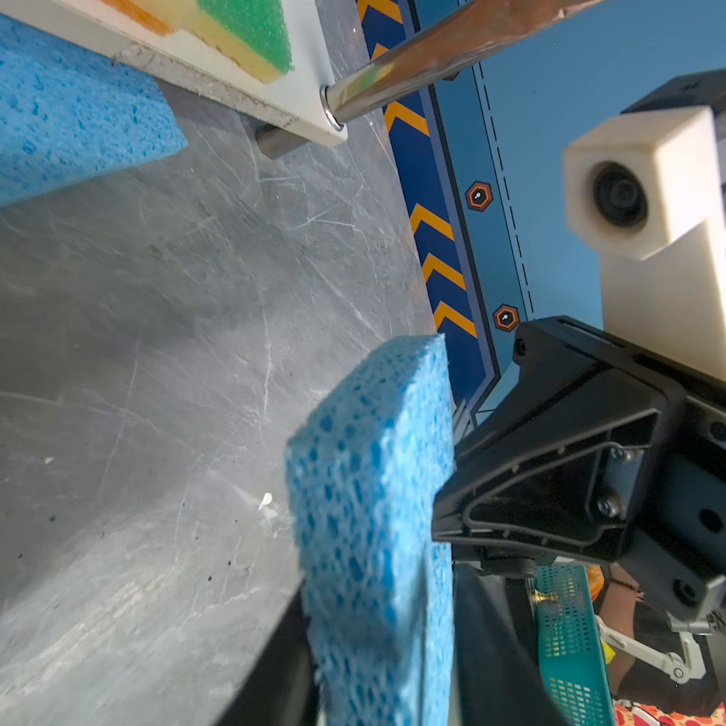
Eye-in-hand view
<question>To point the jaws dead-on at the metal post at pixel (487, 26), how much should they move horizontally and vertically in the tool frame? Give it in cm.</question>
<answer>6.4 right, 14.5 up</answer>
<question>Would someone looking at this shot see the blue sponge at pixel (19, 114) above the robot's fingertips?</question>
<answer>yes</answer>
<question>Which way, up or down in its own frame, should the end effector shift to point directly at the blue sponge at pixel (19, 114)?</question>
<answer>up</answer>
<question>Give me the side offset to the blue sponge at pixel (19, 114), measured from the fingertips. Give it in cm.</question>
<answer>14.7 left</answer>
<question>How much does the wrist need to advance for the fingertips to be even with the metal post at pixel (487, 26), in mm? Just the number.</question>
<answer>247</answer>
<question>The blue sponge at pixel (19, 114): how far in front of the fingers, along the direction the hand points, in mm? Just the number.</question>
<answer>128</answer>
